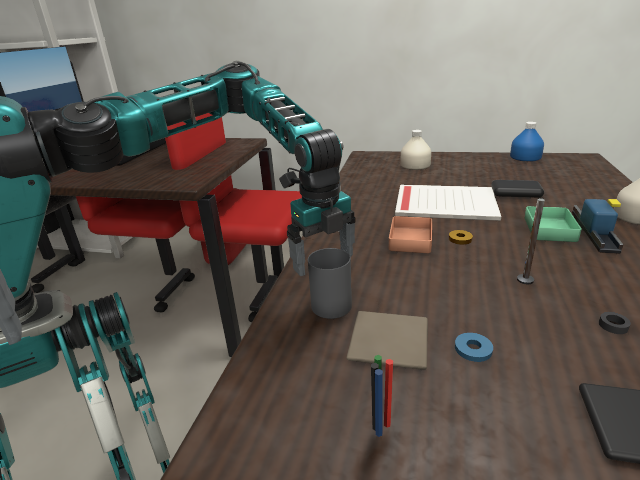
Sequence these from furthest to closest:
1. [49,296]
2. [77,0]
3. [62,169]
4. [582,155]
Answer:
[77,0] > [582,155] > [49,296] > [62,169]

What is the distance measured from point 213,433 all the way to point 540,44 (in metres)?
2.479

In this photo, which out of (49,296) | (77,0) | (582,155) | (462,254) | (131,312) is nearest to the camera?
(49,296)

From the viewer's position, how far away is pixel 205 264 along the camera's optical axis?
2504 mm

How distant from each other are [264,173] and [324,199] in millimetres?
1381

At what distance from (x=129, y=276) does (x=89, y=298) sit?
0.801 ft

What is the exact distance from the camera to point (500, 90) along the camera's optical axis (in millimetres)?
2385

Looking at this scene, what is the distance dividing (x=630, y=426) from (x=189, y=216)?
1546mm

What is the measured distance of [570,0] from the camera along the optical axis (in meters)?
2.127

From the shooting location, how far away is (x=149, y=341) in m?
1.914

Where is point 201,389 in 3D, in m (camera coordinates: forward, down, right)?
(1.643, 0.579, -0.459)

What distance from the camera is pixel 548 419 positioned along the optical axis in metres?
0.583

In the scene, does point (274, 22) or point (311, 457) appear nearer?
point (311, 457)

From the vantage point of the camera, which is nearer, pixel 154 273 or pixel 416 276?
pixel 416 276

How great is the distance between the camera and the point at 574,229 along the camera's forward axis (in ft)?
3.261

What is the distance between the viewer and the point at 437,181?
4.669 ft

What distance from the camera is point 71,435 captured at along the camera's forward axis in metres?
1.489

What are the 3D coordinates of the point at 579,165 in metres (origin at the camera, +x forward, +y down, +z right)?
(1.484, -0.261, 0.908)

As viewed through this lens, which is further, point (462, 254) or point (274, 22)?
point (274, 22)

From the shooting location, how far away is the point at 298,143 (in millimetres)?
659

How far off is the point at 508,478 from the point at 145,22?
9.912 ft

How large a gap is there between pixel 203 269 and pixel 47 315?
169.2cm

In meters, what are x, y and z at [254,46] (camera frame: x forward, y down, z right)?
(2.581, -1.177, -0.399)
